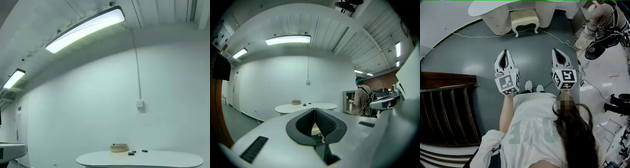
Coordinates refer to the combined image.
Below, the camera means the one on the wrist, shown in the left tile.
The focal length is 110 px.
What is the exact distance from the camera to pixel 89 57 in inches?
82.63

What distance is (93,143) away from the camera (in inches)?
56.52

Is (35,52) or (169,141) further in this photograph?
(35,52)

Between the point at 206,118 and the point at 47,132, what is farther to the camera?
the point at 47,132

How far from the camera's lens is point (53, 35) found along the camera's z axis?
1.96 meters

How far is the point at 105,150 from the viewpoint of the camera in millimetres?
1307

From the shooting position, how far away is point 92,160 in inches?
32.34

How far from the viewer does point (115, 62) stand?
1.76m

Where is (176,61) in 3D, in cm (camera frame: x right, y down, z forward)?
(93.9, -36.4, 130.9)

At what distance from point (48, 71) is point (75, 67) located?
38.79 inches

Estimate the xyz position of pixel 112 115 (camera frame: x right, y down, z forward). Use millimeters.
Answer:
(99, 439, 1450)

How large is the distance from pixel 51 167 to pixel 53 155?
0.936 feet

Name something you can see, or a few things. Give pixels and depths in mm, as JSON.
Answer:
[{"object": "table", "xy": [139, 159], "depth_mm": 733}]

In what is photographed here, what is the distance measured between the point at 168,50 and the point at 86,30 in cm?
112.9

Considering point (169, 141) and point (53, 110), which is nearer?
point (169, 141)

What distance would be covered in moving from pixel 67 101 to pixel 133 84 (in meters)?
1.25

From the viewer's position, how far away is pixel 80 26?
140.9cm

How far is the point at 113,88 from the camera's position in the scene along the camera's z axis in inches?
63.37
